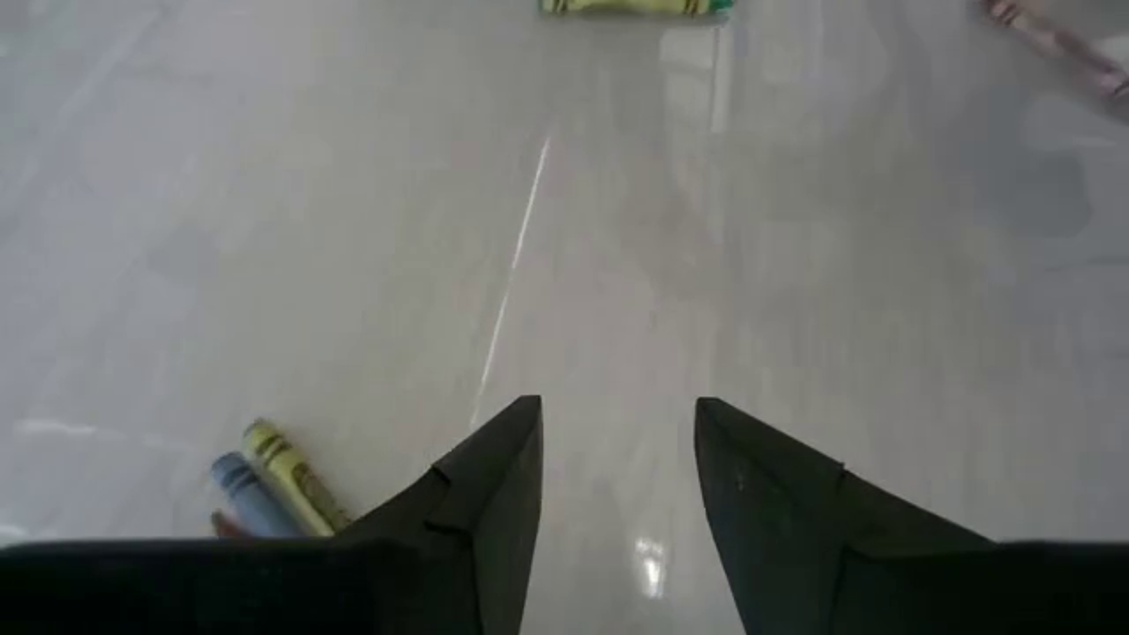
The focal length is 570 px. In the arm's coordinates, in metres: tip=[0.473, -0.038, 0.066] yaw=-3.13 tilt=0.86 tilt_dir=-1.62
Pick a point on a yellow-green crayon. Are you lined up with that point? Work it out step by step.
Yellow-green crayon: pixel (276, 457)
Going straight down, the gripper lands at: (591, 498)
Gap right in the image: about -0.089 m
Gap up in the image: about 0.008 m
Image right, in the arm's axes = (cos(yaw), sin(yaw)) = (cos(-3.13), sin(-3.13)) = (-1.000, -0.012)
Image up, in the arm's axes = (-sin(yaw), cos(yaw)) = (0.012, -1.000)
Move = gap right * image right + gap up * image up = -0.089 * (-1.000, -0.012) + 0.008 * (0.012, -1.000) = (0.089, -0.007) m
Target = tip + move = (0.473, -0.038) + (0.089, -0.007) = (0.562, -0.045) m
Distance to move = sqrt(0.089^2 + (-0.007)^2) = 0.089 m
Lined up (within 0.02 m)? 0.089 >= 0.02, so no
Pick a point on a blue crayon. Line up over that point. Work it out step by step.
Blue crayon: pixel (269, 521)
Going straight down, the gripper lands at: (591, 498)
Gap right in the image: about -0.088 m
Gap up in the image: about -0.008 m
Image right, in the arm's axes = (cos(yaw), sin(yaw)) = (cos(-3.13), sin(-3.13)) = (-1.000, -0.012)
Image up, in the arm's axes = (-sin(yaw), cos(yaw)) = (0.012, -1.000)
Move = gap right * image right + gap up * image up = -0.088 * (-1.000, -0.012) + (-0.008) * (0.012, -1.000) = (0.088, 0.009) m
Target = tip + move = (0.473, -0.038) + (0.088, 0.009) = (0.561, -0.029) m
Distance to move = sqrt(0.088^2 + 0.009^2) = 0.088 m
Lined up before the move (within 0.02 m)? 0.088 >= 0.02, so no
